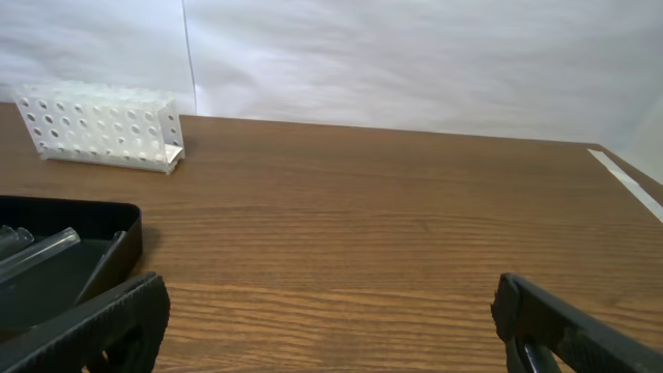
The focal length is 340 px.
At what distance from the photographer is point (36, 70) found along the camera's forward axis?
1.869ft

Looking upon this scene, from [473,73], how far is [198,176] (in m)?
0.486

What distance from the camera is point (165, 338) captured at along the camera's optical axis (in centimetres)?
26.0

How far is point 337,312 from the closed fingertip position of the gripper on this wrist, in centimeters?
20.9

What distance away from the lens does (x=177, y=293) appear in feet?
0.969

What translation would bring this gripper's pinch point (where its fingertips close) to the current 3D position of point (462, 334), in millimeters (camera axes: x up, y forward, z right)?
(-92, 187, 112)

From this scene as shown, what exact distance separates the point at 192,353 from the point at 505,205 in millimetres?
411

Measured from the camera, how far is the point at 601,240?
0.411 meters

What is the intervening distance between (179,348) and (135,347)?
196 mm

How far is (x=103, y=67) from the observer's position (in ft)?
1.864

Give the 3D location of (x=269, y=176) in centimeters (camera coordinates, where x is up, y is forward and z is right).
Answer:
(1.8, 47.1, -8.3)

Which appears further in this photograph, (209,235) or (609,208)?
(609,208)

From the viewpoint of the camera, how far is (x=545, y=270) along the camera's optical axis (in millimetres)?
359

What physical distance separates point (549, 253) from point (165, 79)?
62.7 cm

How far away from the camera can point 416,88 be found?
1.978ft

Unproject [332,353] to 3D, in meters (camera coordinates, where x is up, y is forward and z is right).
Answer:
(-0.127, 0.262, 0.002)

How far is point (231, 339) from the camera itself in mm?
264

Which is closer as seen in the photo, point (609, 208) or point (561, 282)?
point (561, 282)

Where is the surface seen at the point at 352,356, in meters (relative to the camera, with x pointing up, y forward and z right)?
(-0.129, 0.261, 0.018)

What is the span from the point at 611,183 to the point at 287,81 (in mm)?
559

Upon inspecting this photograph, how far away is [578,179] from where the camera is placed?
0.541 meters

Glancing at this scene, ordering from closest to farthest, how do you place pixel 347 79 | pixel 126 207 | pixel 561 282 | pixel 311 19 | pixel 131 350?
pixel 131 350, pixel 126 207, pixel 561 282, pixel 311 19, pixel 347 79

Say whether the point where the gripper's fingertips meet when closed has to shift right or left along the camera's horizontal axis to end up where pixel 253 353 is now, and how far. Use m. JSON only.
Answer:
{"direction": "left", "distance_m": 0.058}

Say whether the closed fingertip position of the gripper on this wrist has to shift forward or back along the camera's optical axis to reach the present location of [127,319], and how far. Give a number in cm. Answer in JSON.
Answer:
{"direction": "back", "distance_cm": 1.8}

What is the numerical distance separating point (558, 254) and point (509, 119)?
1.106 ft

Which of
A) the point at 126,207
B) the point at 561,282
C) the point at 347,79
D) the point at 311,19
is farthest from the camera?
the point at 347,79

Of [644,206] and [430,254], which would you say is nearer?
[430,254]
